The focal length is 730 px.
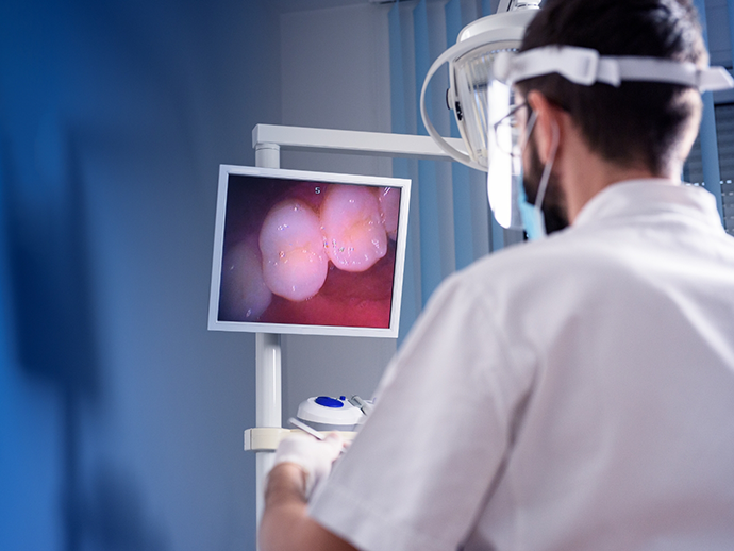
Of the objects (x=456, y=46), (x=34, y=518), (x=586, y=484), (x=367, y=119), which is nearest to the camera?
(x=586, y=484)

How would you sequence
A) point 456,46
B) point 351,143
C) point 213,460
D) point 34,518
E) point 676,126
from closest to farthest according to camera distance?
point 676,126, point 456,46, point 34,518, point 351,143, point 213,460

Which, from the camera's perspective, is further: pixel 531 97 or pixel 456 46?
pixel 456 46

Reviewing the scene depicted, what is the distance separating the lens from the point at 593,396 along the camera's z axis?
0.55 metres

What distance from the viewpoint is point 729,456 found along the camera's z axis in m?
0.57

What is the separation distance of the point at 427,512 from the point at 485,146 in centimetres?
85

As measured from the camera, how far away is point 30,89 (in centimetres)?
153

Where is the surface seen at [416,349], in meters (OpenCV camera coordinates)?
(0.04, 0.06, 0.58)

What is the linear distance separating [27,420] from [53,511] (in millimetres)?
208

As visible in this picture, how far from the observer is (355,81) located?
2.86m

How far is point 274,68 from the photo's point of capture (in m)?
2.84

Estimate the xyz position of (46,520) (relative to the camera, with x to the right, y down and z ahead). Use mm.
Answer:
(-651, 497, 1482)

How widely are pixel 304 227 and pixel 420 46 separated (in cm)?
135

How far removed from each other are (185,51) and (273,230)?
851 millimetres

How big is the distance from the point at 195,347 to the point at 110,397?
0.42m

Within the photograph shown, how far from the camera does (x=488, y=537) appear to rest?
0.58 m

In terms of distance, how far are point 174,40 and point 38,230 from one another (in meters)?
0.85

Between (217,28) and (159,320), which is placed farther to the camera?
(217,28)

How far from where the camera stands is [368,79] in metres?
2.86

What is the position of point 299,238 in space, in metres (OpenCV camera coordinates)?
(-0.15, -0.08, 1.67)

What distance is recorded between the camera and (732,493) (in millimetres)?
572

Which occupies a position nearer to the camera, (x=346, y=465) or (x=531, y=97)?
(x=346, y=465)

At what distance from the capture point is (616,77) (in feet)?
2.16
